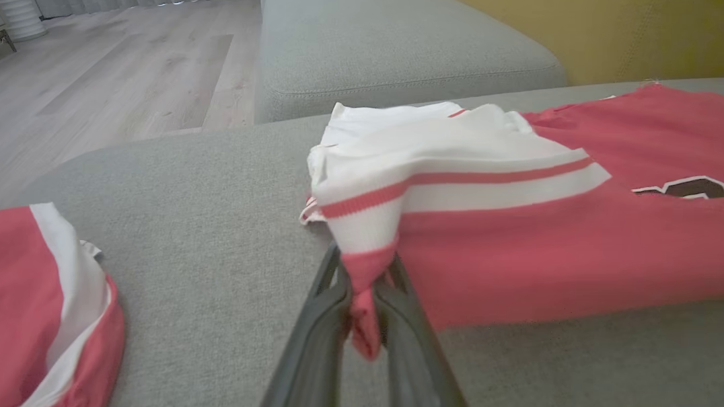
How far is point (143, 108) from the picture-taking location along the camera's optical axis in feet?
4.204

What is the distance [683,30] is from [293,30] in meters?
0.686

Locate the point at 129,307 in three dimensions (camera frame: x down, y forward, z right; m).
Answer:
(0.060, 0.183, -0.134)

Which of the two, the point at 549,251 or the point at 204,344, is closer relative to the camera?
the point at 549,251

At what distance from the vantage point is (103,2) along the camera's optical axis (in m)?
2.882

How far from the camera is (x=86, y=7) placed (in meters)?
2.874

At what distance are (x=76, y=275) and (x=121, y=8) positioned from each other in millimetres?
3882

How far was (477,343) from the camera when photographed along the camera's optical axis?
0.522 ft

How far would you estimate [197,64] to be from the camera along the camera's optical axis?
5.409 ft

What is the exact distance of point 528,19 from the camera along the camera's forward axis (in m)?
0.722

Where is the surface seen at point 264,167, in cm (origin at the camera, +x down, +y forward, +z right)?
(-3.1, 28.5, -8.4)

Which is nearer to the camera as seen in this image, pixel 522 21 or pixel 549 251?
pixel 549 251

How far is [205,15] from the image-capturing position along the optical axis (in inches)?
98.03

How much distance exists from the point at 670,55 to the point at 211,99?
4.513ft

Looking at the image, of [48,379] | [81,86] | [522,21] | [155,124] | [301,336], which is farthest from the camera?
[81,86]

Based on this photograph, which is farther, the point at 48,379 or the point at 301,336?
the point at 48,379

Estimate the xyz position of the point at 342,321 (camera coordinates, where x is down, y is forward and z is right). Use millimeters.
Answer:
(27, 75, -5)

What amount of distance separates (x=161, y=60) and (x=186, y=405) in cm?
205.1

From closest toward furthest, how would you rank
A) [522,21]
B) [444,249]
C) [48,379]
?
[444,249], [48,379], [522,21]

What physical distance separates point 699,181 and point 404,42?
1.590 feet

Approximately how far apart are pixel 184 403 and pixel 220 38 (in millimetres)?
2280

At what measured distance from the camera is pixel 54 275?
0.169 metres

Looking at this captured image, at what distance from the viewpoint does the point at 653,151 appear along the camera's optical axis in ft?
0.818
